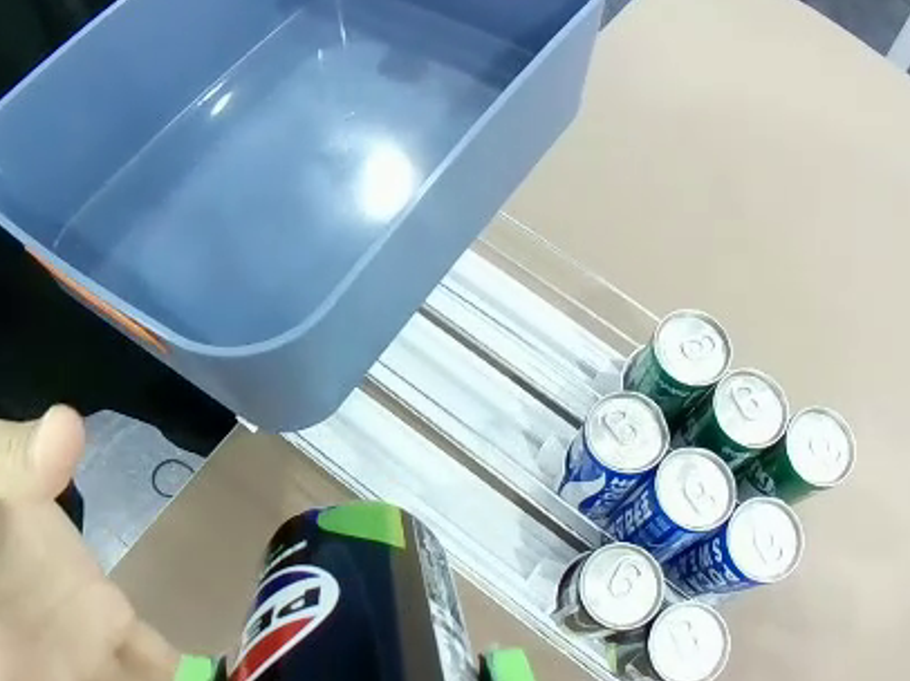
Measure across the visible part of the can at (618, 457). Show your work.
Physical span ≈ 4.7 cm
Edge pixels: (580, 429), (643, 476)
Span in pixels = √((643 − 580)² + (476 − 429)²) = 79 px
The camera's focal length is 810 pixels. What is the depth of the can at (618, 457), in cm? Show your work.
Depth = focal length × physical span / span in pixels = 810 × 4.7 / 79 = 48.2 cm
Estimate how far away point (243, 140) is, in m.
0.42
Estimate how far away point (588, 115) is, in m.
0.69
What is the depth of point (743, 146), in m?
0.67
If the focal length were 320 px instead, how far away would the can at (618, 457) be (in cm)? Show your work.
Depth = focal length × physical span / span in pixels = 320 × 4.7 / 79 = 19.0 cm
